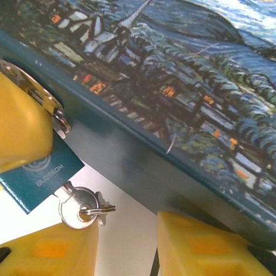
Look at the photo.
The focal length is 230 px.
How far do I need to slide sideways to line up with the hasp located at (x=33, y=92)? left 3.0 cm
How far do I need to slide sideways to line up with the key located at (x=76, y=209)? left 1.7 cm
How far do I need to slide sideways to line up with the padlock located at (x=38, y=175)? left 2.8 cm
